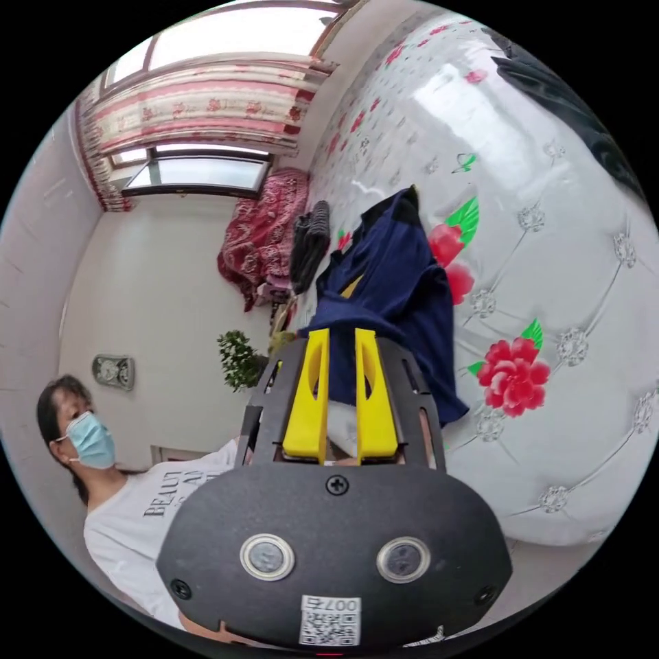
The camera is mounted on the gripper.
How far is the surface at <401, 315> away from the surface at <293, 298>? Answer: approx 110.4 centimetres
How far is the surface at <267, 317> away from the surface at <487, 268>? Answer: approx 210.6 centimetres
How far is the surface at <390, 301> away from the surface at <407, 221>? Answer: approx 18.6 centimetres
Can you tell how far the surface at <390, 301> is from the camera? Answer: Looks like 40.9 centimetres.
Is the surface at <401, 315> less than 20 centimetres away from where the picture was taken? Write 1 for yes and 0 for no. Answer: 0
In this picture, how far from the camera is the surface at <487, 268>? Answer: 21.4 centimetres.
